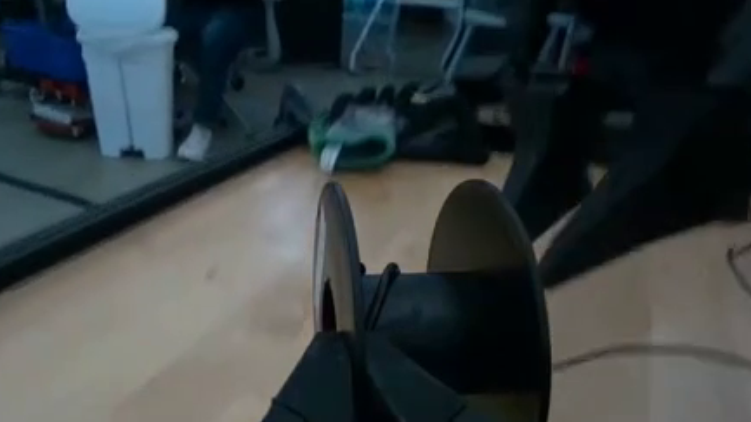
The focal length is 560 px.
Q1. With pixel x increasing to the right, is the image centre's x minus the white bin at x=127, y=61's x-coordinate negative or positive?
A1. Positive

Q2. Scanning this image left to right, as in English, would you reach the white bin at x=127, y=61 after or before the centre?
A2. Before

